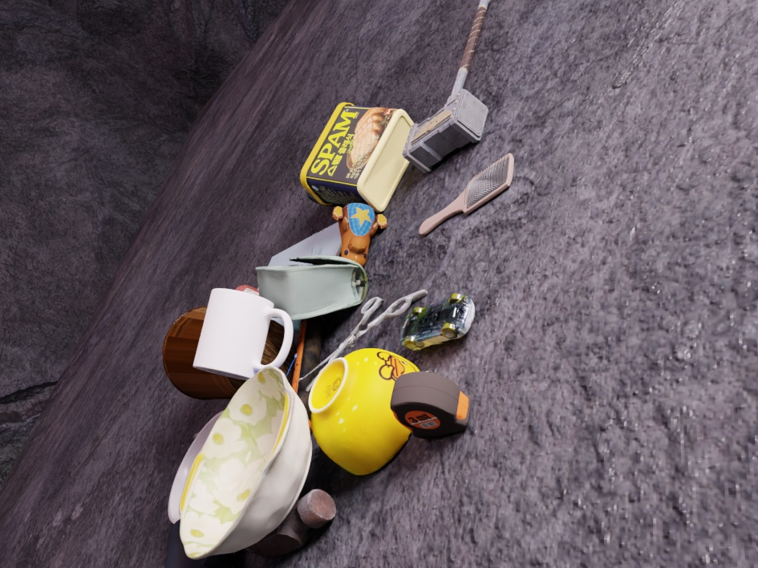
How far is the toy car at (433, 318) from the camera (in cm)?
67.0
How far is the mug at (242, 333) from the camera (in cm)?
83.4
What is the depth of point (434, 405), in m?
0.575
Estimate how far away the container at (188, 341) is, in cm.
97.3
